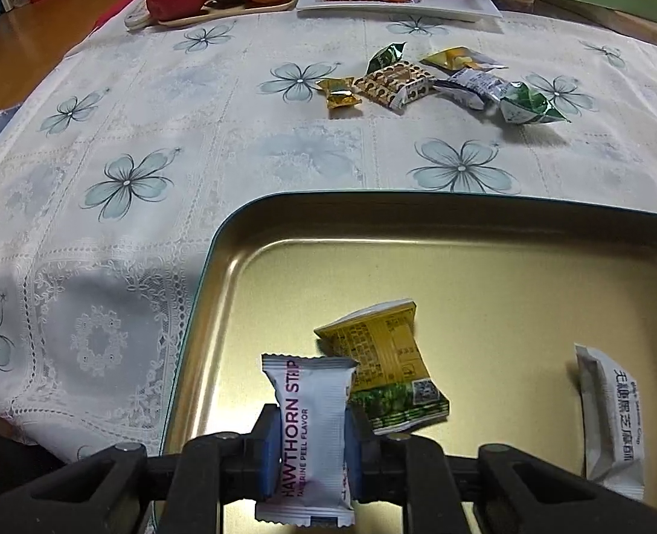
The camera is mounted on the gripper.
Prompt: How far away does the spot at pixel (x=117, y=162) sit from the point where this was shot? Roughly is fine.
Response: The camera is 34 cm from the spot at pixel (x=117, y=162).

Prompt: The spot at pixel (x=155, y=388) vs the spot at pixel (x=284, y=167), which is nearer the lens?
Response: The spot at pixel (x=155, y=388) is closest.

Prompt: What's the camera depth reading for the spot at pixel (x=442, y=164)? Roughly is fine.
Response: Depth: 31 cm.

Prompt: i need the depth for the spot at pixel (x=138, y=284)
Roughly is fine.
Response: 27 cm, roughly.

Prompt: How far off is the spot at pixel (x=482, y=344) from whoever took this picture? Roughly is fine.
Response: Roughly 22 cm from the viewpoint.

